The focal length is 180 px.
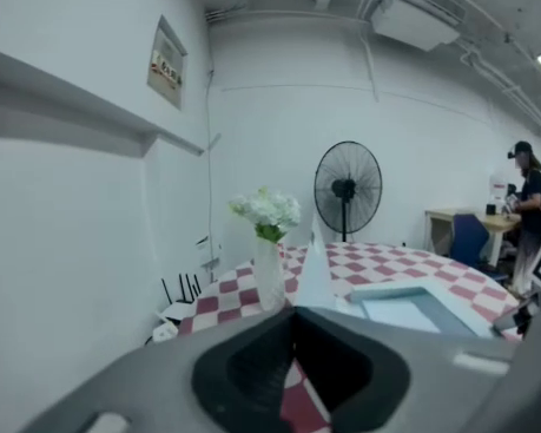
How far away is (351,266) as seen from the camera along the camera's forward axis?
2.101ft

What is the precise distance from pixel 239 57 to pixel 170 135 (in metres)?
1.255

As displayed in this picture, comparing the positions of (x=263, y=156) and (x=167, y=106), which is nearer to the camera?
(x=167, y=106)

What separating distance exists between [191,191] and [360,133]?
166.2 cm

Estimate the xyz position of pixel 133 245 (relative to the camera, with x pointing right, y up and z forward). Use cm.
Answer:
(-73.3, -15.2, 83.5)

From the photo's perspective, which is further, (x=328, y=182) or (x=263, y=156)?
(x=263, y=156)

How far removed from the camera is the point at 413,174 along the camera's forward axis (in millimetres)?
1607

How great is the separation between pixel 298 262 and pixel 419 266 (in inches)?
19.33

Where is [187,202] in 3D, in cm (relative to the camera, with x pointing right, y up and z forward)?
(-62.7, 10.9, 130.5)

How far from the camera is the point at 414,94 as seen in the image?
1.470 metres

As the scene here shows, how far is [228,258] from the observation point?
1.745 m

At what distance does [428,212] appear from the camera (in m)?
1.634

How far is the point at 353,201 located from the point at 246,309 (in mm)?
1309

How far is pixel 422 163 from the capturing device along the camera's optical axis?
1585 mm

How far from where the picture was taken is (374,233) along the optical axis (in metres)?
1.705

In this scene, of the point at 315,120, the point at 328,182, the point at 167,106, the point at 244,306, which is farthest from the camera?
the point at 315,120

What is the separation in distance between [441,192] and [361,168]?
1362 millimetres

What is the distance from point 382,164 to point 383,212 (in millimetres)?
515

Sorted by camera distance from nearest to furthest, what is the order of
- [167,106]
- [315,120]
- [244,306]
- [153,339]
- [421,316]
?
[421,316], [244,306], [153,339], [167,106], [315,120]

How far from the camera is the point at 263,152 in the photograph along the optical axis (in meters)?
1.634

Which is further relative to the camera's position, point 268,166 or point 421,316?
point 268,166

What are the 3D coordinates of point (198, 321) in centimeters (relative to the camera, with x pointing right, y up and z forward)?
(-18.9, -26.6, 40.5)

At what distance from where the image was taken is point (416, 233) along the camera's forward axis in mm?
1702
